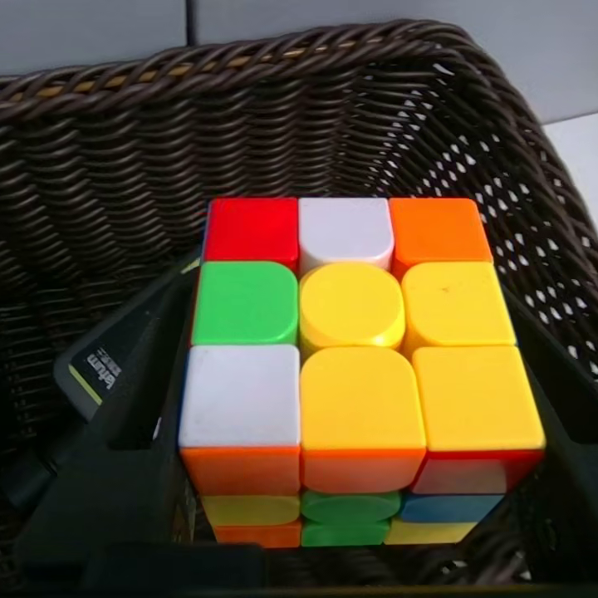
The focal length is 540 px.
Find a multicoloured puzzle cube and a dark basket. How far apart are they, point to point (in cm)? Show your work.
Multicoloured puzzle cube: at (360, 433), depth ≈ 8.4 cm
Dark basket: at (353, 110), depth ≈ 22.4 cm
Gap across the image ≈ 10.2 cm
Depth gap = 22.4 - 8.4 = 14.0 cm
Straight-line distance = √(gap across the image² + depth gap²) = √(10.2² + 14.0²) = 17.3 cm
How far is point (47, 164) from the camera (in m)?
0.18
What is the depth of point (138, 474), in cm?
7.7
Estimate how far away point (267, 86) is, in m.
0.19
